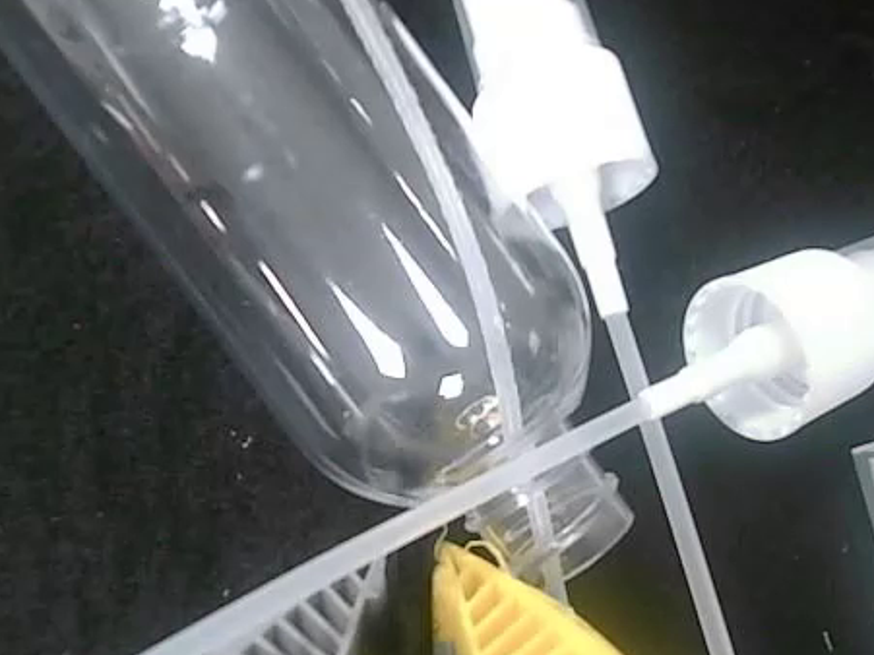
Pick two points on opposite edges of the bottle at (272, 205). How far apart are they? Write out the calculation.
Real span: about 4.2 cm
Opposite edges: (179, 275), (440, 81)
Span in pixels = sqrt((440 - 179)^2 + (275 - 81)^2) = 325 px
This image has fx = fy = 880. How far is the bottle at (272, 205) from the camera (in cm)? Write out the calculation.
Depth = focal length * real span / span in pixels = 880 * 4.2 / 325 = 11.4 cm
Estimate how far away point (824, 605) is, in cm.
14.1
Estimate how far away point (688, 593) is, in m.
0.140
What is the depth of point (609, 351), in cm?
14.1
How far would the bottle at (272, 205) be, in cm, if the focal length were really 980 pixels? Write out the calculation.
Depth = focal length * real span / span in pixels = 980 * 4.2 / 325 = 12.7 cm
